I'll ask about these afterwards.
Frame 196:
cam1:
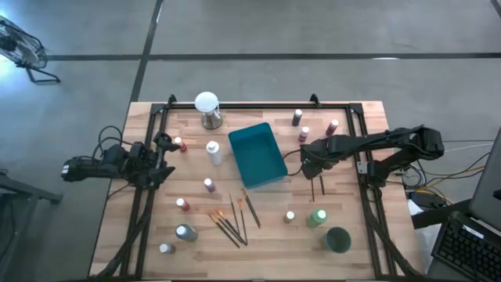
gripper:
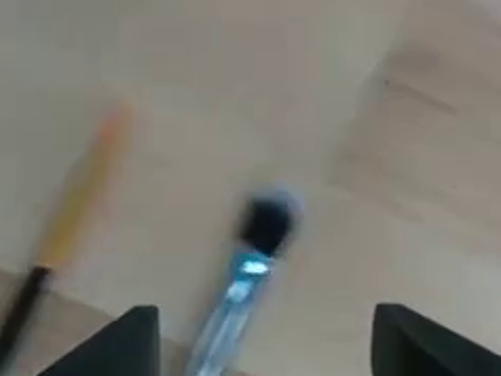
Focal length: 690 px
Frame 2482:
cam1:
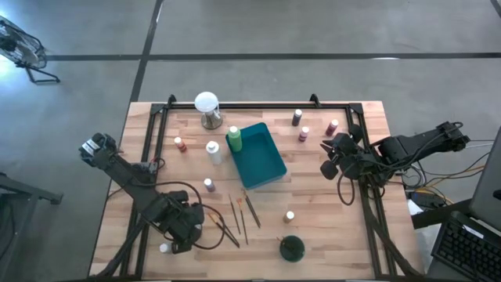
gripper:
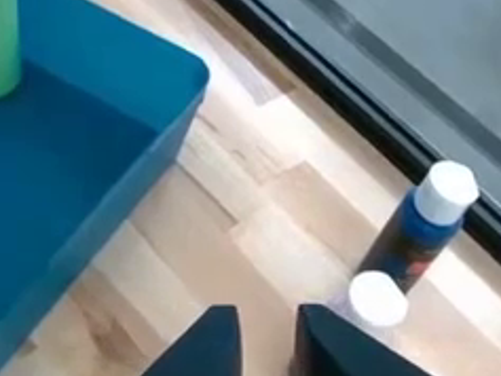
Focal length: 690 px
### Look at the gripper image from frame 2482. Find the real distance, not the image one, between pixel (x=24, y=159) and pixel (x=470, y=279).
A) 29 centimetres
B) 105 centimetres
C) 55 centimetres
A) 29 centimetres

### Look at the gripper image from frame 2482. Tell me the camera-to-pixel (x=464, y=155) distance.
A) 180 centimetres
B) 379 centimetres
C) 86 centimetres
A) 180 centimetres

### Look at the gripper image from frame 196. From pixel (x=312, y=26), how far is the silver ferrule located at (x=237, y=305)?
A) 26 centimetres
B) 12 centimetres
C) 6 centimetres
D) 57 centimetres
C) 6 centimetres

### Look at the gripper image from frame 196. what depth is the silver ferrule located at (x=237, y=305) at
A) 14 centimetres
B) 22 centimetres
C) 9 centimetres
A) 14 centimetres

